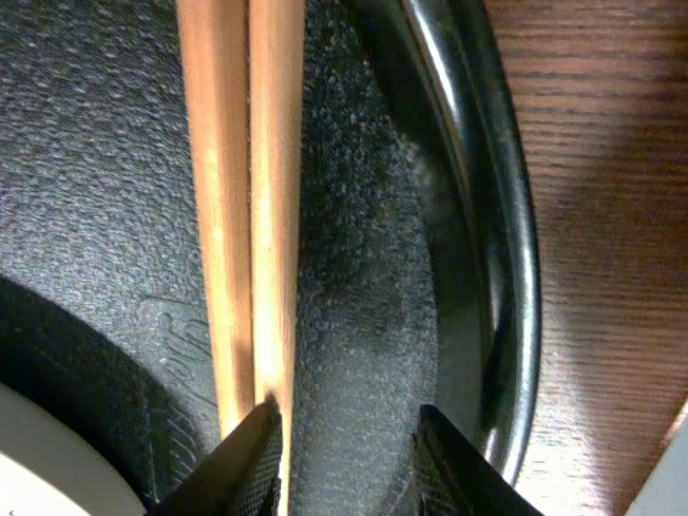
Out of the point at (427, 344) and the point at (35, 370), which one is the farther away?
Between the point at (427, 344) and the point at (35, 370), the object deeper in the scene is the point at (35, 370).
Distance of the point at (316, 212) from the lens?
The point at (316, 212) sits 89mm from the camera.
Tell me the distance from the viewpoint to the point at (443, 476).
The point at (443, 476) appears at a camera distance of 68mm.
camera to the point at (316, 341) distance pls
The point at (316, 341) lies at roughly 105mm from the camera.
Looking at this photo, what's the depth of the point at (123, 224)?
The point at (123, 224) appears at a camera distance of 97mm.
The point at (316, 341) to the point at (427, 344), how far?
The point at (427, 344) lies at a distance from the point at (316, 341) of about 25mm.
